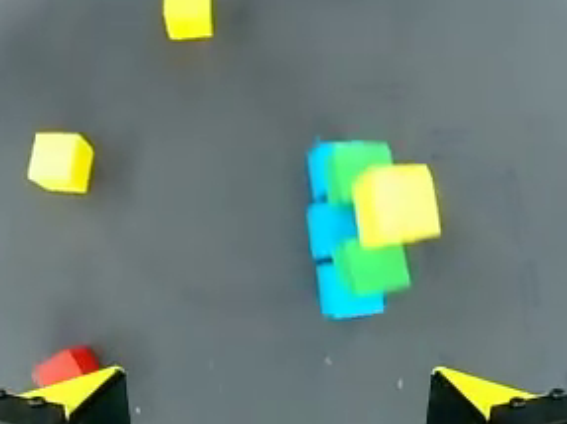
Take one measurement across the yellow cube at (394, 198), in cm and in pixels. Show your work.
True size ≈ 3.4 cm
Edges: (390, 166), (401, 243)
Size in pixels = √((401 - 390)² + (243 - 166)²) = 78 px
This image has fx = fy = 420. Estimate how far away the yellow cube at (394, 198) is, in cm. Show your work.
Distance = focal length × true size / size in pixels = 420 × 3.4 / 78 = 18.3 cm
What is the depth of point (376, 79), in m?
0.287
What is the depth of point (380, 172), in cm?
17.8
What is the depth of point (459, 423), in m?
0.088
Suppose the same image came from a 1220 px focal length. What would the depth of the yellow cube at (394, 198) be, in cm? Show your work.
Distance = focal length × true size / size in pixels = 1220 × 3.4 / 78 = 53.2 cm
